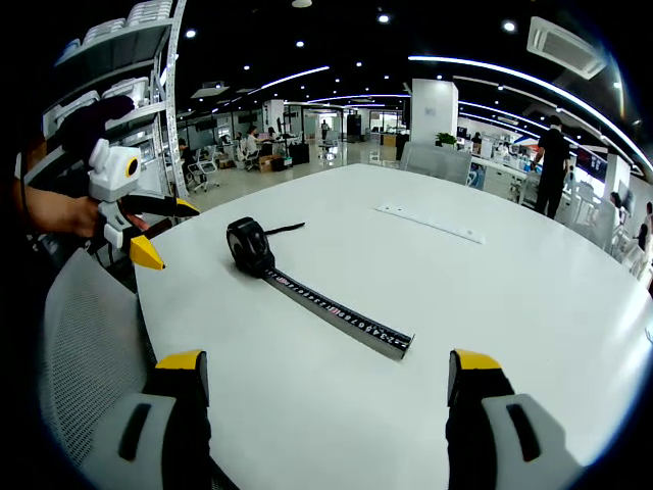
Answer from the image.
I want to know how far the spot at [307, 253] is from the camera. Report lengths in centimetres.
39.5cm
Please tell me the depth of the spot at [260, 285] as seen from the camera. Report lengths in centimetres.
32.2cm
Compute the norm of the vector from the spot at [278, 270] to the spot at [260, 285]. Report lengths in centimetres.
3.7cm
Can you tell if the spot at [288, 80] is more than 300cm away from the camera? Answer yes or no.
yes
